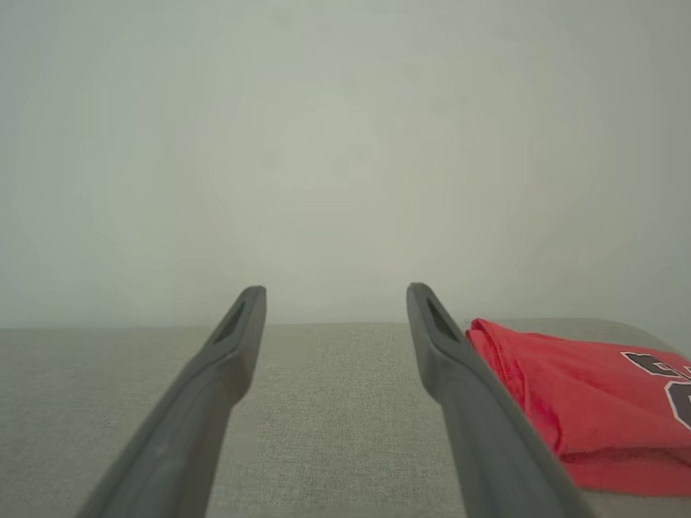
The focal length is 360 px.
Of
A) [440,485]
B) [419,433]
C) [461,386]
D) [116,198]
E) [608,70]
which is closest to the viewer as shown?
[461,386]

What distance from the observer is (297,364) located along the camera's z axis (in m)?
0.346

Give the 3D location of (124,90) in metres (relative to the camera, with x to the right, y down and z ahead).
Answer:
(-0.310, -0.237, 0.506)

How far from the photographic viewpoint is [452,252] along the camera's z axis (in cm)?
54.3

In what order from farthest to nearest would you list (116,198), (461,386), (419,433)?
1. (116,198)
2. (419,433)
3. (461,386)

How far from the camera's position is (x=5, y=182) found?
56.0cm

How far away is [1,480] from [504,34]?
669 mm

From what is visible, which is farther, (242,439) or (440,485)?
(242,439)

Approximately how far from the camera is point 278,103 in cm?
49.7

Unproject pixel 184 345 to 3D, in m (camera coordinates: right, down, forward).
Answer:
(-0.184, 0.099, 0.395)

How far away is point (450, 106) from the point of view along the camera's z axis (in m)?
0.485

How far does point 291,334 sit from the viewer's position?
41.0 centimetres

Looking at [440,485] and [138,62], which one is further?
[138,62]

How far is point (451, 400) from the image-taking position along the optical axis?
7.5cm

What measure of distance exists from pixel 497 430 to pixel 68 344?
51.0cm

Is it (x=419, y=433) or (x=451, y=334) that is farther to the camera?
(x=419, y=433)

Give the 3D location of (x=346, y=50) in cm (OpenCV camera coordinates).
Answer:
(0.1, -27.1, 47.4)

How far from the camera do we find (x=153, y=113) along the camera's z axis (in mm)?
513

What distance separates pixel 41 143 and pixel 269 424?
22.58 inches

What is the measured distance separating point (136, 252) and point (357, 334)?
0.410m

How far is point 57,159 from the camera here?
0.542 meters

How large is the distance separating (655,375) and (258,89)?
0.538 m

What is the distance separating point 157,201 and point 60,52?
0.234m
